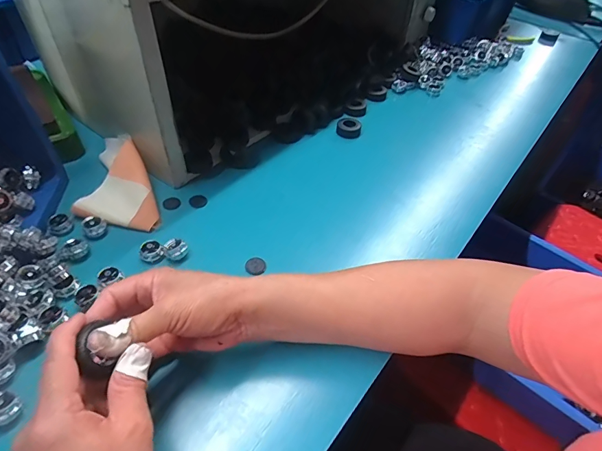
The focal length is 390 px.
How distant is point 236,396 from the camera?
32.6cm

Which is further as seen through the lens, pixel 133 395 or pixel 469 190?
pixel 469 190

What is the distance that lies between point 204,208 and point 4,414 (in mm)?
273

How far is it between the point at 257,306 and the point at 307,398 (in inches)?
3.69

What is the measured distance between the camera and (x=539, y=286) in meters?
0.291

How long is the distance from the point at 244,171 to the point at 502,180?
35.9 cm

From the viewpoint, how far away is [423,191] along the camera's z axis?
0.527 metres

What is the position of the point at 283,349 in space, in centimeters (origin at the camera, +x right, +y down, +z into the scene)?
(-1.5, 11.2, 35.3)

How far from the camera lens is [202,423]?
12.22 inches

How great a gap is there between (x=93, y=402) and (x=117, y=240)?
0.209 meters

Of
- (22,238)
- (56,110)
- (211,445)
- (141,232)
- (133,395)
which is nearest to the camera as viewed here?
(133,395)

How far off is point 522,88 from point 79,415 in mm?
916

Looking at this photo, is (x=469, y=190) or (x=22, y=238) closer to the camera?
(x=22, y=238)

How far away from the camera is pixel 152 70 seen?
0.409m

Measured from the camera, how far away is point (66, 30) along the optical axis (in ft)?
1.569

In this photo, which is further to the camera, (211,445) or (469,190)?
(469,190)

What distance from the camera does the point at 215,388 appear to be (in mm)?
333

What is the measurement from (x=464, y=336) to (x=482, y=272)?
0.057 meters

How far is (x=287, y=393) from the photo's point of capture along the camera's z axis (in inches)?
13.01

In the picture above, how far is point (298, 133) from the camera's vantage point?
609 mm

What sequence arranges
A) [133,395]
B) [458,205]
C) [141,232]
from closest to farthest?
1. [133,395]
2. [141,232]
3. [458,205]

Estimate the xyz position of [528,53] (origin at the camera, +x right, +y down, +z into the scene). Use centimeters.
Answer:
(54.2, -41.0, 92.8)

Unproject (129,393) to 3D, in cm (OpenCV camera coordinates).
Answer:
(-11.4, 11.2, 26.1)
